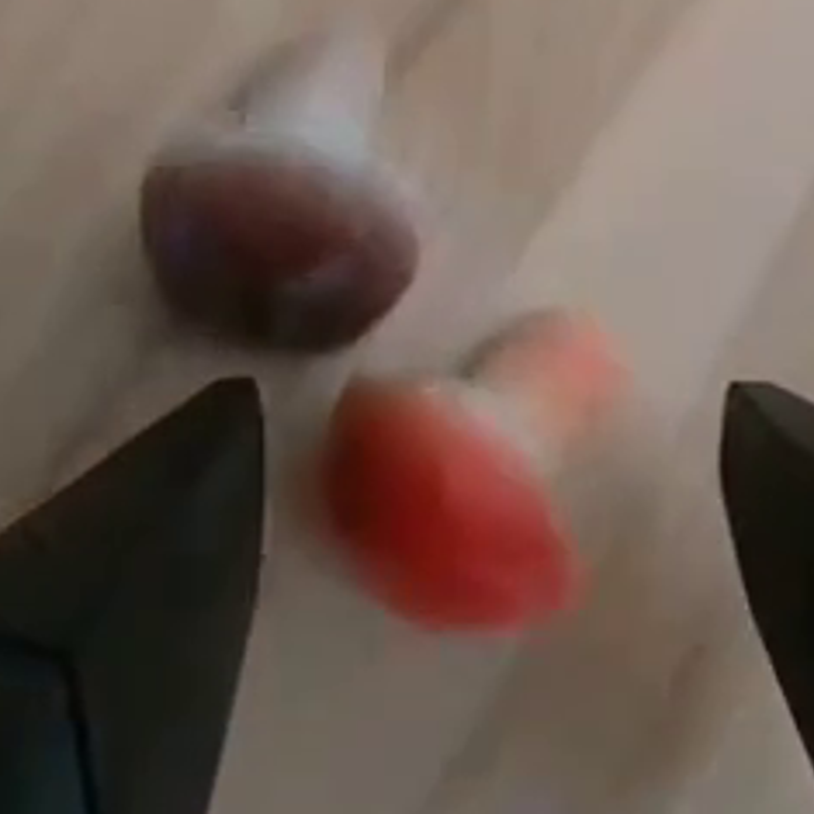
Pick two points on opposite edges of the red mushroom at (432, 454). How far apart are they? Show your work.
Actual size ~ 2.0 cm
Opposite edges: (330, 430), (546, 482)
Size in the image = sqrt((546 - 330)**2 + (482 - 430)**2) = 222 px
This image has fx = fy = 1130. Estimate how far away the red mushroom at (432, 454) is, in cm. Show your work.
Distance = focal length * actual size / size in the image = 1130 * 2.0 / 222 = 10.2 cm
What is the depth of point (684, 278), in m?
0.129
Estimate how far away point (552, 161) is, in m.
0.129
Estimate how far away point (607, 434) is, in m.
0.124
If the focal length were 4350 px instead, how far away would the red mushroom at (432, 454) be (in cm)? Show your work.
Distance = focal length * actual size / size in the image = 4350 * 2.0 / 222 = 39.2 cm
